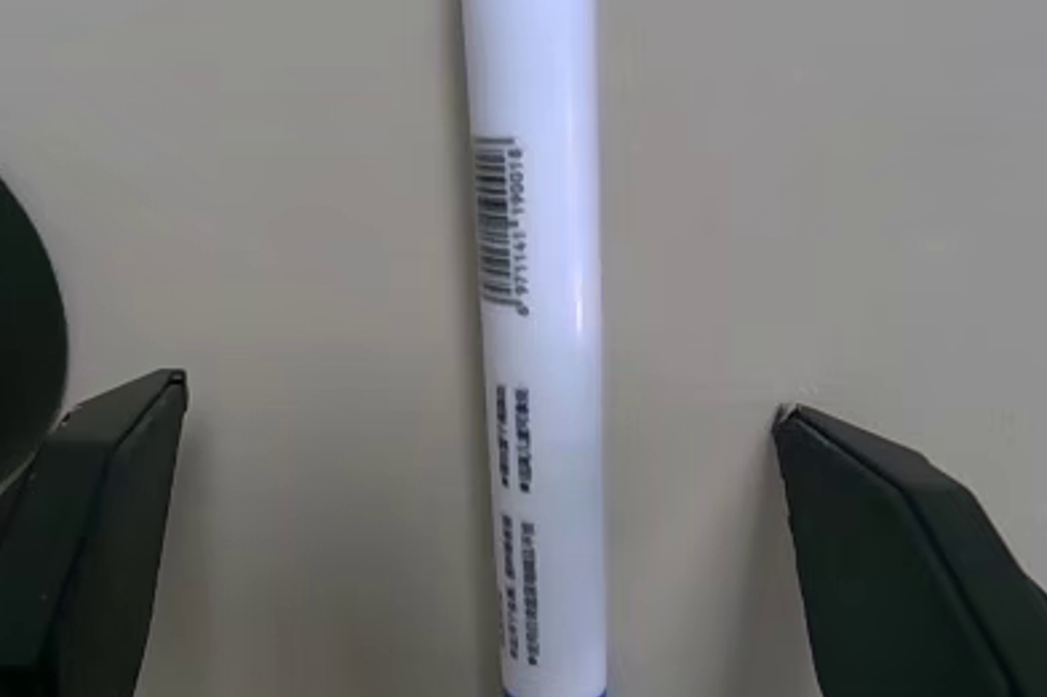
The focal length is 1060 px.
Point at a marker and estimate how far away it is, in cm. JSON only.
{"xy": [530, 313], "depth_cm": 13.2}
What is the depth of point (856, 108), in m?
0.12
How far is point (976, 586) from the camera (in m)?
0.09
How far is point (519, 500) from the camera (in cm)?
14.2
